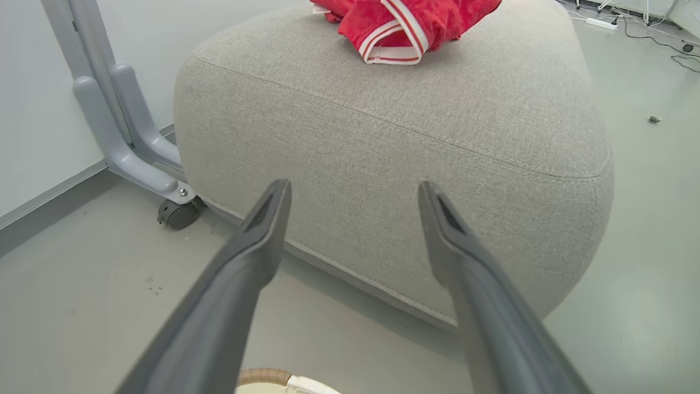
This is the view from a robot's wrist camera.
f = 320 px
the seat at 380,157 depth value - 31.9 cm
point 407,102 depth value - 32.2 cm
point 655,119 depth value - 113.1 cm
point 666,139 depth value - 103.5 cm
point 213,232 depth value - 59.1 cm
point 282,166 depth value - 37.1 cm
